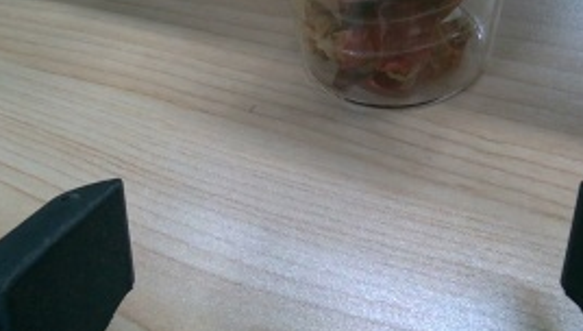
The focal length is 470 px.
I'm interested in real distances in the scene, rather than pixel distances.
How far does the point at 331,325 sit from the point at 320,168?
0.143 ft

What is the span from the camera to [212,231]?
12.5cm

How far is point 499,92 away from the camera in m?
0.138

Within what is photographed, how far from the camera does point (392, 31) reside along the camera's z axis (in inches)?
4.73

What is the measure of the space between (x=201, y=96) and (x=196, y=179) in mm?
33

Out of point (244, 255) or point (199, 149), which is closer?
point (244, 255)

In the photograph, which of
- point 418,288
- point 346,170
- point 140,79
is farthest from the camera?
point 140,79

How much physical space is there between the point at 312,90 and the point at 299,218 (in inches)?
1.82

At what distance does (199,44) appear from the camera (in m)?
0.170

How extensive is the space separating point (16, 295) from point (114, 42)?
0.454ft

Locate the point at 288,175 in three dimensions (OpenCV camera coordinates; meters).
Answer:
(-0.001, 0.003, 0.132)

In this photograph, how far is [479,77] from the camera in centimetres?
14.2

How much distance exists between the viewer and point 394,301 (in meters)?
0.106

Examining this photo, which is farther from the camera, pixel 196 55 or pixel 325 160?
pixel 196 55

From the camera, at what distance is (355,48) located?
5.02 inches

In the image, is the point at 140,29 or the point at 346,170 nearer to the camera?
the point at 346,170

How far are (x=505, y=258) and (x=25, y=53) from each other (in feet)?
0.596

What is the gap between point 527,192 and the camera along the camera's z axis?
0.385 feet

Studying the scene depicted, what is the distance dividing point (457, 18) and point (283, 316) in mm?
85

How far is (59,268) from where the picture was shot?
68mm

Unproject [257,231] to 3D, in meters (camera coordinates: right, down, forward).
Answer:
(-0.009, 0.017, 0.123)

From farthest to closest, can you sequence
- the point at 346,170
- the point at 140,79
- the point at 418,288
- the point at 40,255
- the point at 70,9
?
the point at 70,9 > the point at 140,79 > the point at 346,170 > the point at 418,288 > the point at 40,255

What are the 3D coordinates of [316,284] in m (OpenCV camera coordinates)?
(0.006, 0.028, 0.112)
